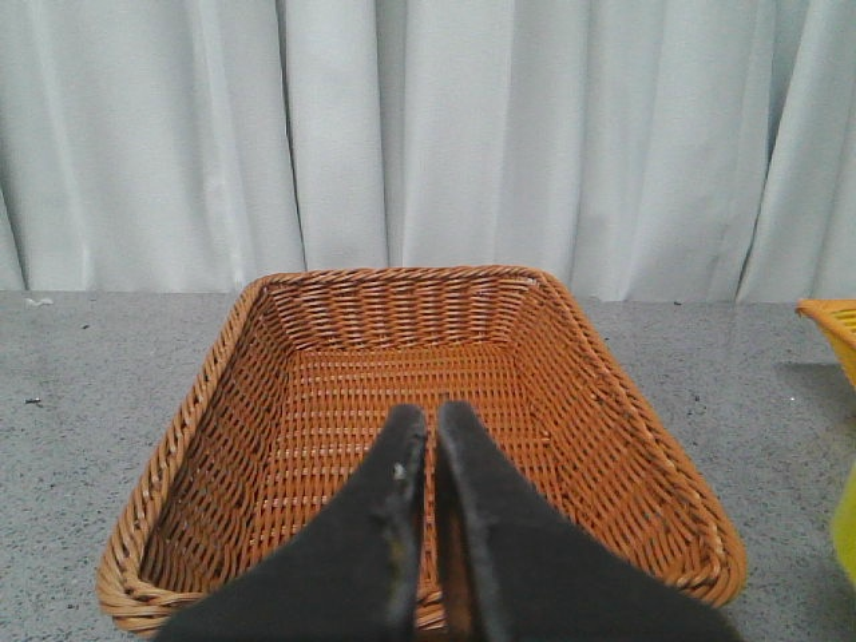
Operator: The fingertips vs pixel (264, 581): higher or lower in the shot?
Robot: Higher
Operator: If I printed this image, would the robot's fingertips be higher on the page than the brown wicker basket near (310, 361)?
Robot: No
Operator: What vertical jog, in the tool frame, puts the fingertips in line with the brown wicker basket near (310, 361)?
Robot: Down 15.0 cm
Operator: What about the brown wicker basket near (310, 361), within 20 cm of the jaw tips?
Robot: No
